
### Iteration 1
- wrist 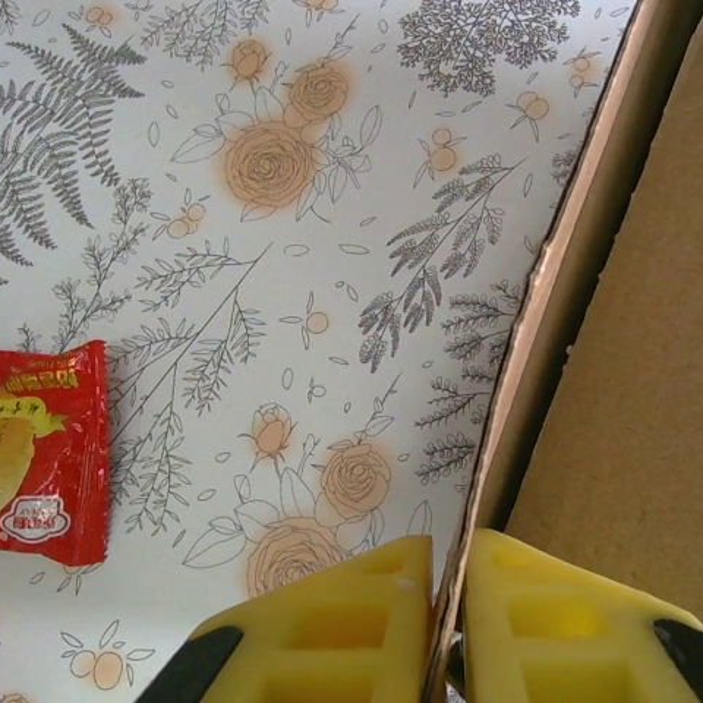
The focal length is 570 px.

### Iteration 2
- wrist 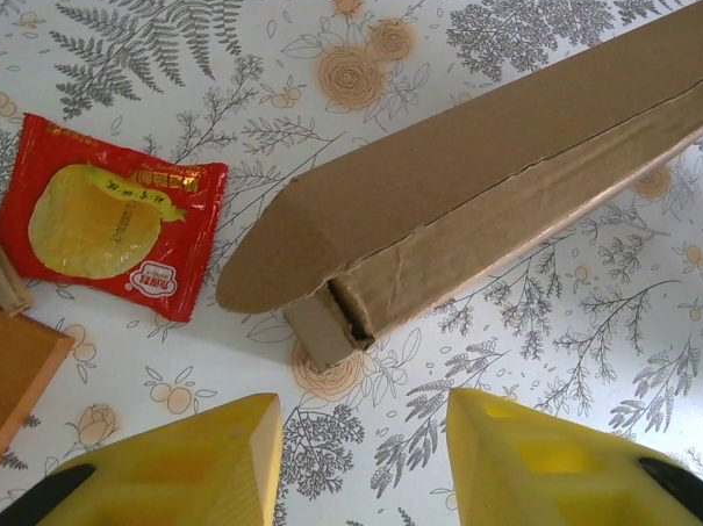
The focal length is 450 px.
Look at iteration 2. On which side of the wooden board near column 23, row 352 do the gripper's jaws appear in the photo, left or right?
Right

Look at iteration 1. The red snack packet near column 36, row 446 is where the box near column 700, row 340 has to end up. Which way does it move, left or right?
Left

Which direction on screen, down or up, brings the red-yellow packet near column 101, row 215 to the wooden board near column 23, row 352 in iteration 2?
Down

